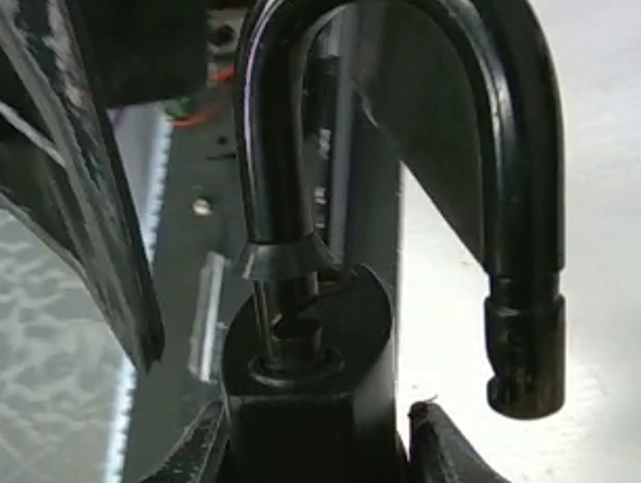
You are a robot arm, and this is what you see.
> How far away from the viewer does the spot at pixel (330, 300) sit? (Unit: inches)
Its depth is about 5.0 inches.
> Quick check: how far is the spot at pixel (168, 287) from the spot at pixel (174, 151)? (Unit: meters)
~0.089 meters
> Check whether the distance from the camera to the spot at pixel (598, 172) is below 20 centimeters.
no
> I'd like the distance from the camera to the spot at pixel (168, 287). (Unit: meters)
It's 0.456 meters away.
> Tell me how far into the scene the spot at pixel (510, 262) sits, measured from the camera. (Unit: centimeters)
Close to 10.9 centimeters.
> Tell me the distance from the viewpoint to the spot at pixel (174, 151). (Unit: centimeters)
It's roughly 49.8 centimeters from the lens.
